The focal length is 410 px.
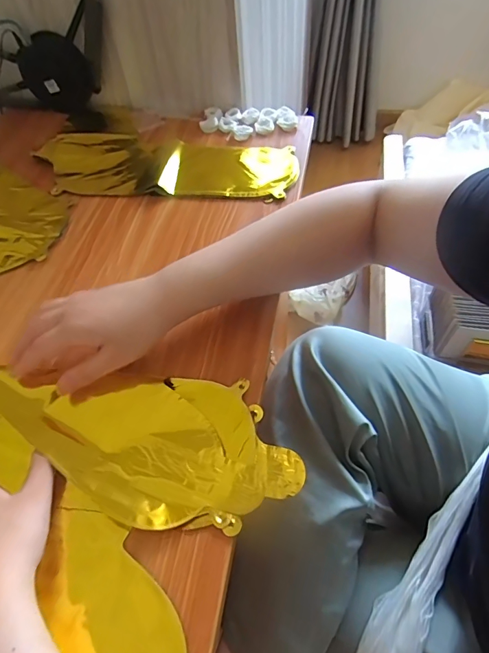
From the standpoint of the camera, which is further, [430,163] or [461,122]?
[430,163]

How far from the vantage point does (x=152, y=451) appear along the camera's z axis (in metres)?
0.344

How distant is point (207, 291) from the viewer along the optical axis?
0.385m

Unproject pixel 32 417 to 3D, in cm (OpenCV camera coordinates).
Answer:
(-18.5, 8.0, 35.9)

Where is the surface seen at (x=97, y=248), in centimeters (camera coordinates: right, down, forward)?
(-18.3, -9.7, 51.0)

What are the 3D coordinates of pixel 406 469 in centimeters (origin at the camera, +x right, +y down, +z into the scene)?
(18.3, 16.2, 46.4)

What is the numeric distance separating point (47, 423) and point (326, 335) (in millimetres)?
323

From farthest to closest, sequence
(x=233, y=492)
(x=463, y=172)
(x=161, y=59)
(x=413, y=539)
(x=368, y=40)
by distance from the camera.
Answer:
(x=368, y=40) → (x=463, y=172) → (x=161, y=59) → (x=413, y=539) → (x=233, y=492)

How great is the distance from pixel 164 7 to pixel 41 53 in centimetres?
21.9

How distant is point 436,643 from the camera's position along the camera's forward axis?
0.400 m

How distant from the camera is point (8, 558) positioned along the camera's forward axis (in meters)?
0.270

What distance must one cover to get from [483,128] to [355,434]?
33.91 inches

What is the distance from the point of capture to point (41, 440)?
0.347 metres

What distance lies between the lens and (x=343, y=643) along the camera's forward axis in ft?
1.406

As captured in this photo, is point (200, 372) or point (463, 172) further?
point (463, 172)

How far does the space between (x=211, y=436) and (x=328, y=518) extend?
17.2cm

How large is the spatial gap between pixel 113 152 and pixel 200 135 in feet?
0.449

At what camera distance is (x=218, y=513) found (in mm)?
316

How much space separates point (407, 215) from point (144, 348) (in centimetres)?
25.5

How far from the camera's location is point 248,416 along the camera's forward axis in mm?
357

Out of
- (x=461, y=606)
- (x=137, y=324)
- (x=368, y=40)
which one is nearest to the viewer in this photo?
(x=137, y=324)

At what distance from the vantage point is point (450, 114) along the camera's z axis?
1.777 meters

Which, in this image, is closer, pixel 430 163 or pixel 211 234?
pixel 211 234
